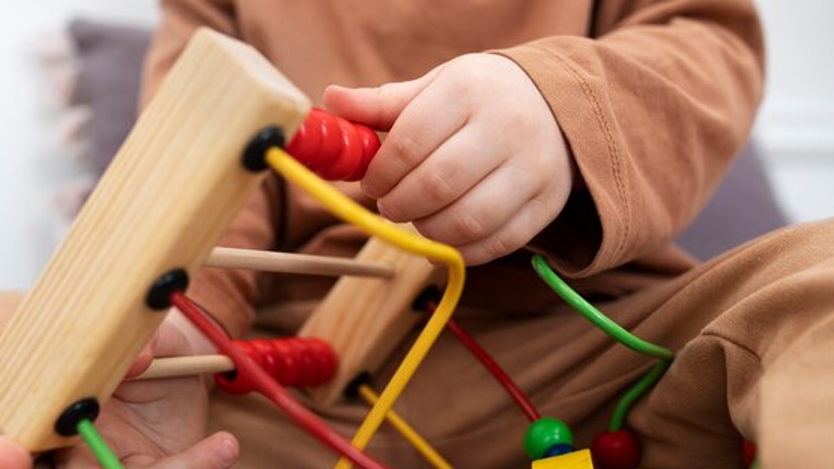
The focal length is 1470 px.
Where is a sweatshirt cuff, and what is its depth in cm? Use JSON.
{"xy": [594, 164], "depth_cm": 53.6}
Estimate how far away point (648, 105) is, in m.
0.59
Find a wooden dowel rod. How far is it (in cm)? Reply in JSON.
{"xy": [295, 263], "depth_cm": 53.2}
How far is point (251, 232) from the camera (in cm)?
69.5
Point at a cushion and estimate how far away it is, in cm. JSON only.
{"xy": [122, 90], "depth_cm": 87.4}
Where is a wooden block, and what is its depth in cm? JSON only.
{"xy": [137, 236], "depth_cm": 45.3}
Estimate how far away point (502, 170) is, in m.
0.51
